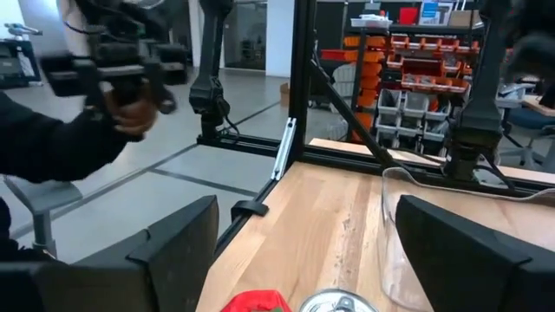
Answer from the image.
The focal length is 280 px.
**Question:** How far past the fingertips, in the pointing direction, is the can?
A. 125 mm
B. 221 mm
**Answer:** A. 125 mm

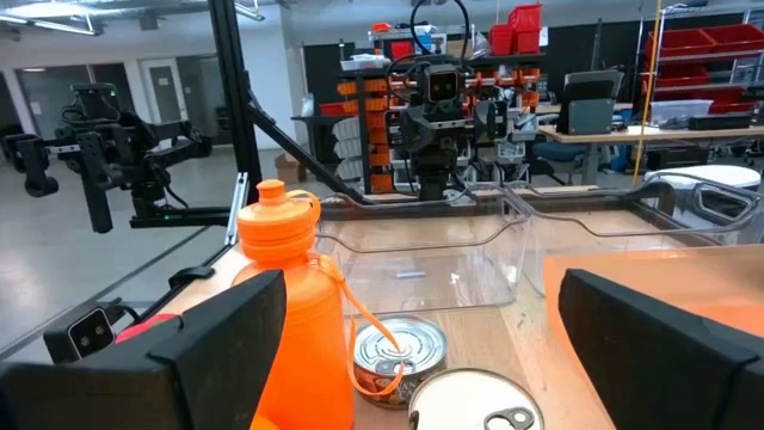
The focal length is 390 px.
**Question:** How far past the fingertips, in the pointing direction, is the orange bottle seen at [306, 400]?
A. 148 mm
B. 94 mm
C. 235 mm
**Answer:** B. 94 mm

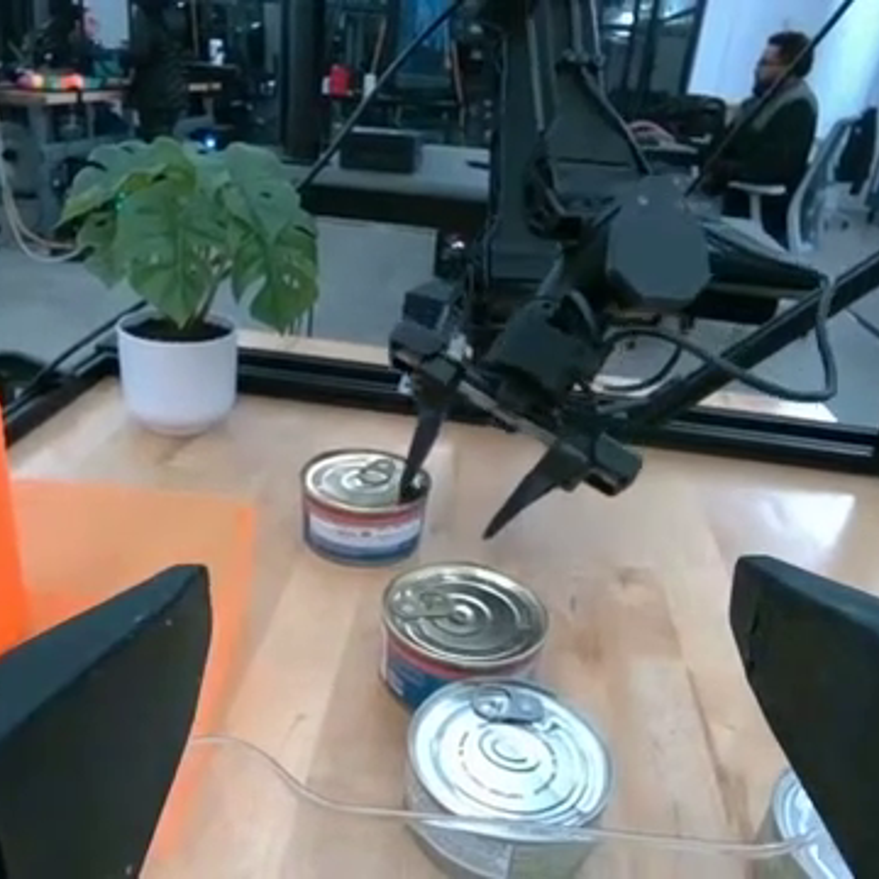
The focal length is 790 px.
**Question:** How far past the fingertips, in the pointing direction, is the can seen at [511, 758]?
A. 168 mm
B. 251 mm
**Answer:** A. 168 mm

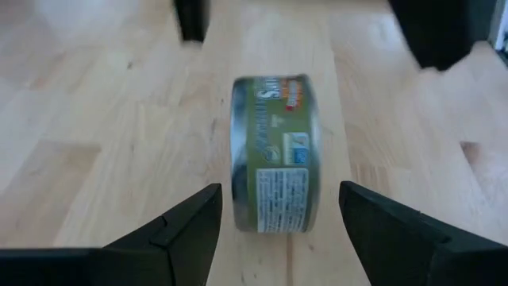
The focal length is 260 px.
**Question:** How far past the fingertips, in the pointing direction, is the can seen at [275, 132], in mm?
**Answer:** 9 mm

